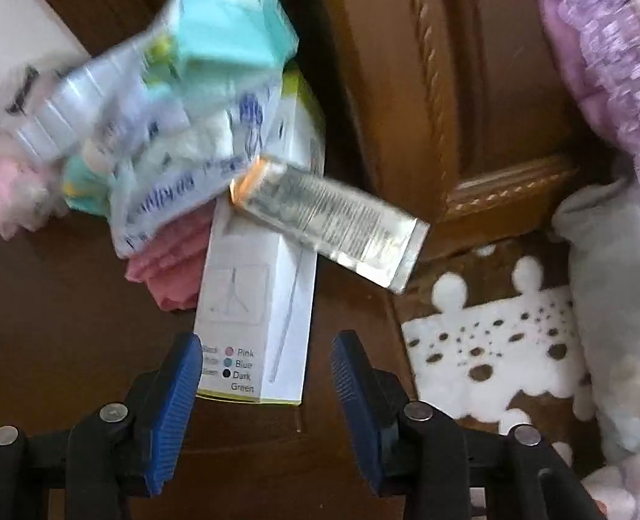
Operator: Out of the spot at pixel (197,498) and the spot at pixel (554,45), which one is the farther away? Use a full sentence.
Robot: Of the spot at pixel (197,498) and the spot at pixel (554,45), the more remote from the camera is the spot at pixel (197,498).
Operator: Out of the white carton @ (256,316) and the spot at pixel (475,463), which one is the farther away? Use a full sentence.
Robot: Of the white carton @ (256,316) and the spot at pixel (475,463), the more remote from the camera is the white carton @ (256,316).
Operator: Out of the silver sachet @ (330,212) and the spot at pixel (548,417), which one is the farther away? Use a full sentence.
Robot: Of the silver sachet @ (330,212) and the spot at pixel (548,417), the more remote from the camera is the spot at pixel (548,417).
Operator: Out of the spot at pixel (137,401) and the spot at pixel (47,273), which one is the farther away? Use a full sentence.
Robot: Of the spot at pixel (137,401) and the spot at pixel (47,273), the more remote from the camera is the spot at pixel (47,273).
Operator: How far apart, point to point, are the silver sachet @ (330,212) and the white carton @ (256,316)? Use a full sentence.
Robot: A straight line from the silver sachet @ (330,212) to the white carton @ (256,316) would be 6.1 centimetres long.
Operator: How far is the spot at pixel (276,442) from me, looking through this camera? Use a full sentence.
Robot: The scene depth at the spot at pixel (276,442) is 19.5 centimetres.
